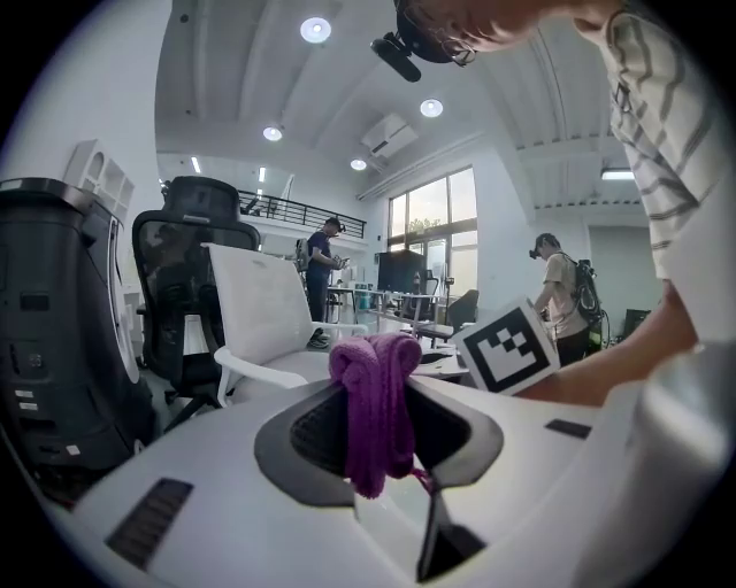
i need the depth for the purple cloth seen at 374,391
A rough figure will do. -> Maybe 8 cm.
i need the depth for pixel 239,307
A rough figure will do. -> Maybe 47 cm.
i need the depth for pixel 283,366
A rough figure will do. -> Maybe 61 cm.
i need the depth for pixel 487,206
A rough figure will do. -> Maybe 330 cm.
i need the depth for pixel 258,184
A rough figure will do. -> Maybe 454 cm.
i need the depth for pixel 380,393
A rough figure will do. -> Maybe 8 cm.
